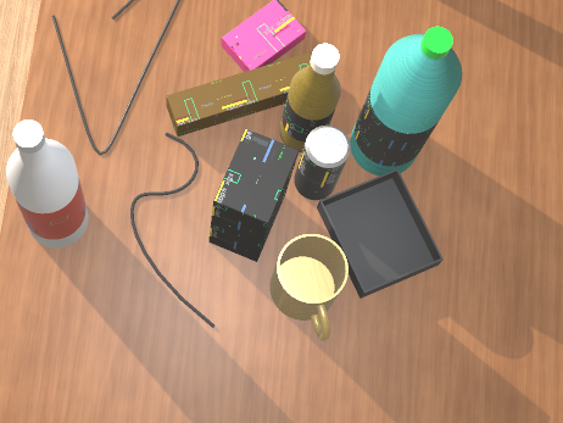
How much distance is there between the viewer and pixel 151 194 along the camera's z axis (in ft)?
4.580

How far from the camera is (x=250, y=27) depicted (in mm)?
1450

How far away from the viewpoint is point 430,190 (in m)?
1.436

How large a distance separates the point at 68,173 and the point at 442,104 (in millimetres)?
411

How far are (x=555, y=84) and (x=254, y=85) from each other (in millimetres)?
404

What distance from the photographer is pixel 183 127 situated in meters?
1.399

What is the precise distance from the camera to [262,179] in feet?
4.055

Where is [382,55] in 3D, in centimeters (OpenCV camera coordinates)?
(13.3, -20.7, 148.5)

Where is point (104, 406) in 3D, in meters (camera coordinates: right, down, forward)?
(-0.211, 0.232, 1.319)

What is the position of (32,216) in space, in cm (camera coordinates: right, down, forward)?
(-28.1, 0.6, 124.5)

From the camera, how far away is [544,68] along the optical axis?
150.0 centimetres

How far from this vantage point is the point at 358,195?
1422 millimetres

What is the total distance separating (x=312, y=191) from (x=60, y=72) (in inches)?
14.40

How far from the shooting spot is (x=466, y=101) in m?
1.476

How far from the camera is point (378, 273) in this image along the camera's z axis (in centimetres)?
139.5
